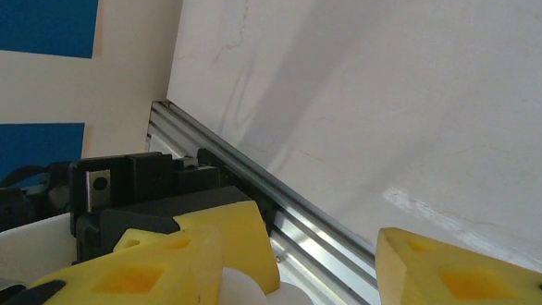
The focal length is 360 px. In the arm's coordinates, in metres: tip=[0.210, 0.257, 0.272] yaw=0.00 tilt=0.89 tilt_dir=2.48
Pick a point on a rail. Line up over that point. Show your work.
Rail: pixel (277, 196)
Spot straight below the gripper: (532, 163)
Offset right in the image ≈ -0.295 m
Offset up in the image ≈ -0.067 m
Image right, in the arm's axes = (cos(yaw), sin(yaw)) = (cos(0.00), sin(0.00)) = (1.000, 0.000)
Image up, in the arm's axes = (-sin(yaw), cos(yaw)) = (0.000, 1.000)
Move = offset right * image right + offset up * image up = -0.295 * (1.000, 0.000) + (-0.067) * (0.000, 1.000) = (-0.295, -0.067) m
Target = tip + move = (0.210, 0.257) + (-0.295, -0.067) = (-0.085, 0.190) m
Distance to move = sqrt((-0.295)^2 + (-0.067)^2) = 0.303 m
Lined up already (within 0.02 m)? 0.303 >= 0.02, so no
